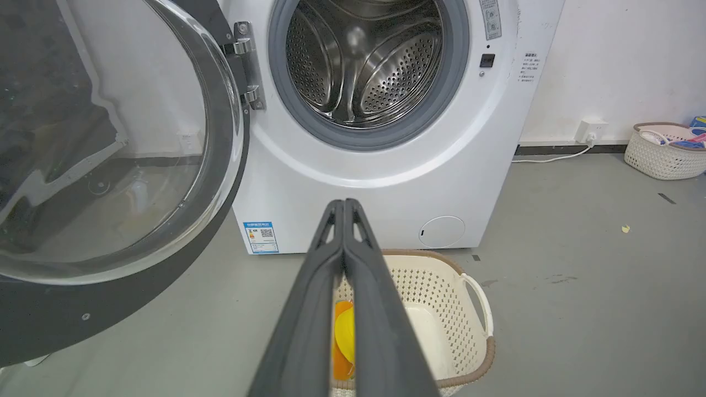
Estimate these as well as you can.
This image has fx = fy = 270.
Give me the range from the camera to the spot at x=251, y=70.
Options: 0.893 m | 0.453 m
0.453 m
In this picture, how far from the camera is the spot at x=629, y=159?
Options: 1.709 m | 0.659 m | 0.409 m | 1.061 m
1.061 m
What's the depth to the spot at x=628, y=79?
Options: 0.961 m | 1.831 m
0.961 m
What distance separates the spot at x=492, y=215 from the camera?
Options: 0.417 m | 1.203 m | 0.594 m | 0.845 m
0.845 m
